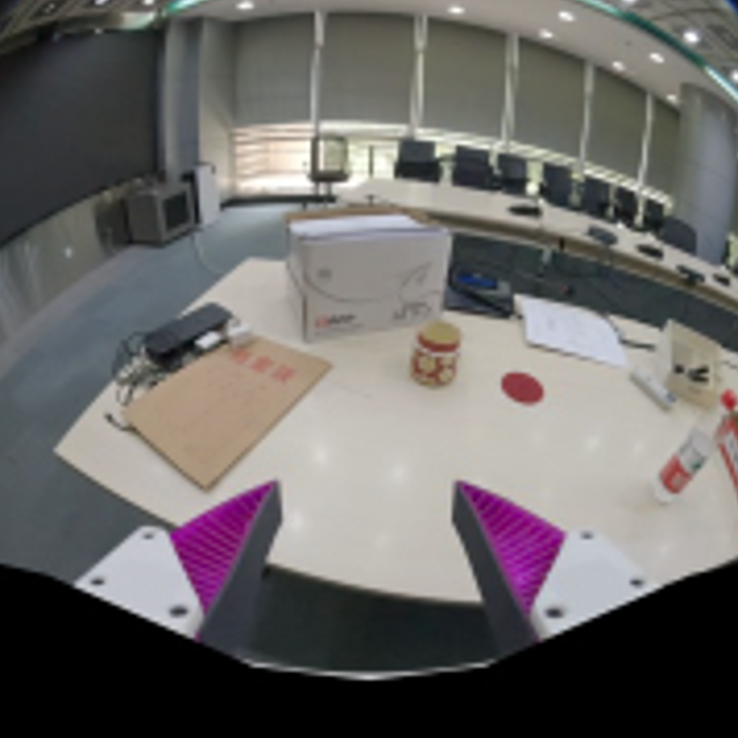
Okay, the white box seen at x=366, y=275 versus the brown board seen at x=225, y=404: which one's closer to the camera? Answer: the brown board
For the pale table seen at x=362, y=449 and pixel x=470, y=342, whose distance to the camera is larger? Answer: pixel x=470, y=342
Pixel x=487, y=109 is further than the small jar seen at x=437, y=350 by how much? Answer: 3.34 meters
Is it pixel x=594, y=267 or pixel x=147, y=267 that's farther from the camera? Answer: pixel x=147, y=267
I need to know: is pixel x=192, y=217 nearer the camera than pixel x=313, y=180 is? True or false? Answer: true
Between the brown board seen at x=225, y=404 and the small jar seen at x=437, y=350, how far is it? Answer: 0.37 meters
